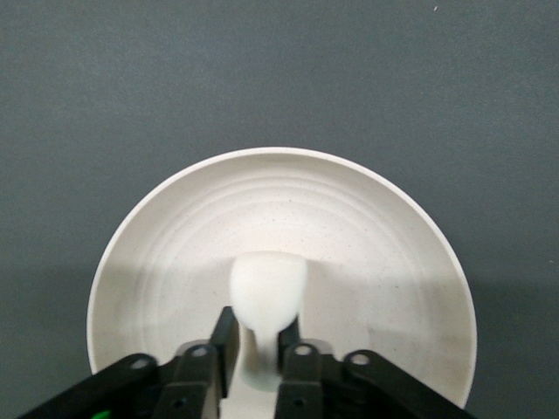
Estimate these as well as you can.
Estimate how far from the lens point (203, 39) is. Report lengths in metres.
0.186

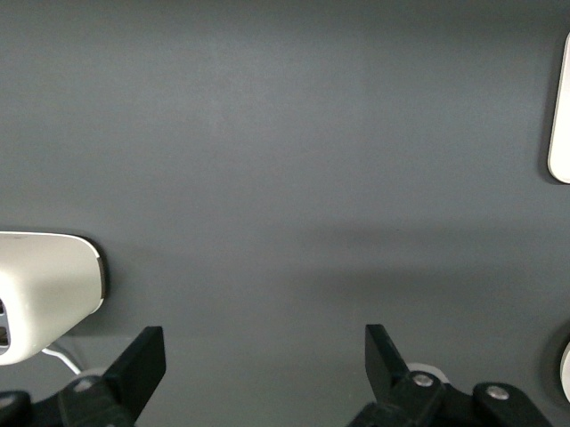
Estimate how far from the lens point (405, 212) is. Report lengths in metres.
0.513

